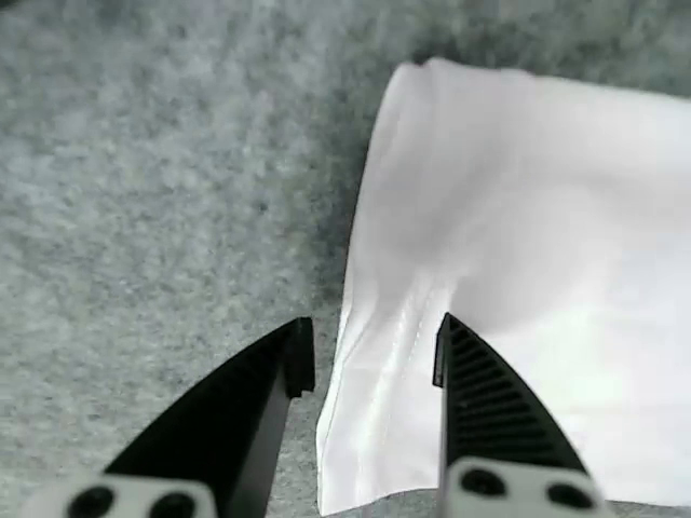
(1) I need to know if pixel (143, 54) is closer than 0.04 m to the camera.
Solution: No
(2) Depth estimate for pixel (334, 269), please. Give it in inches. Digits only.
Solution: 5.0
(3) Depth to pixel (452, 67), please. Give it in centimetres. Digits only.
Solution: 9.5
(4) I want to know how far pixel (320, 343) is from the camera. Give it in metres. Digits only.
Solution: 0.144
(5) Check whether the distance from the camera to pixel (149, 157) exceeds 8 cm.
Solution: Yes
